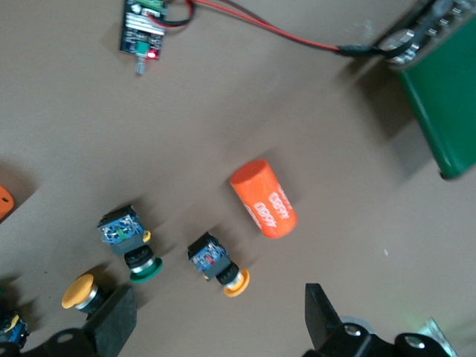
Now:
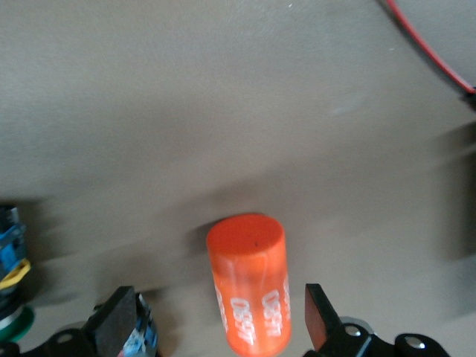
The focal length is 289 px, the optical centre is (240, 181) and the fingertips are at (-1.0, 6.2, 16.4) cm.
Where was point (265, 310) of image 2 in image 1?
[273, 204]
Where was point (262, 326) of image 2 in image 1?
[276, 213]
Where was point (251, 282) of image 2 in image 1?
[259, 191]
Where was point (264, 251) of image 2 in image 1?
[259, 173]
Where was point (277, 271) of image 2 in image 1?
[271, 182]
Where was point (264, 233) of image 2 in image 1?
[256, 166]
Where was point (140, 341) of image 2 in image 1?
[219, 250]
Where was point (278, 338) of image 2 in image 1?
[288, 219]
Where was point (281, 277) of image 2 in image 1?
[274, 185]
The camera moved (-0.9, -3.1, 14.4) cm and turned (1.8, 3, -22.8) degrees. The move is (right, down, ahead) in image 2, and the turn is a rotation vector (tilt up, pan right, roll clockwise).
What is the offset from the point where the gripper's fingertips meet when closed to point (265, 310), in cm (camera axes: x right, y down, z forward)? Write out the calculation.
Match in image 1: (273, 204)
Lens distortion: small
With the camera's turn undone = (273, 204) rotated by (-1.8, -3, 22.8) degrees = (245, 221)
Disparity in y = 221 - 310 = -89 px
Pixels from centre = 221 - 181 = 40 px
Depth = (focal length * move down - pixels from centre * move ahead) / disparity = (289 * (-3.1) - 40 * 14.4) / (-89) = (-895.9 - 576) / (-89) = -1471.9 / (-89) = 16.5 cm
Right of the camera = (x - centre x) * depth / focal length = (265 - 240) * 16.5 / 289 = 1.4 cm
Down from the camera = (y - centre y) * depth / focal length = (310 - 181) * 16.5 / 289 = 7.4 cm
From the fingertips = (right, down, depth) - fingertips = (1.4, 7.4, 16.5) - (-1.0, 6.2, 16.4) = (2.4, 1.2, 0.1) cm
Between the fingers? maybe
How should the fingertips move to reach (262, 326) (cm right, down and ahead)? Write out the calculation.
Match in image 1: (276, 213)
Lens distortion: small
With the camera's turn undone = (276, 213) rotated by (-1.8, -3, 22.8) degrees = (244, 230)
Disparity in y = 230 - 326 = -96 px
Pixels from centre = 230 - 181 = 49 px
Depth = (focal length * move down - pixels from centre * move ahead) / disparity = (289 * (-3.1) - 49 * 14.4) / (-96) = (-895.9 - 705.6) / (-96) = -1601.5 / (-96) = 16.7 cm
Right of the camera = (x - centre x) * depth / focal length = (262 - 240) * 16.7 / 289 = 1.3 cm
Down from the camera = (y - centre y) * depth / focal length = (326 - 181) * 16.7 / 289 = 8.4 cm
From the fingertips = (right, down, depth) - fingertips = (1.3, 8.4, 16.7) - (-1.0, 6.2, 16.4) = (2.3, 2.2, 0.3) cm
Between the fingers? no
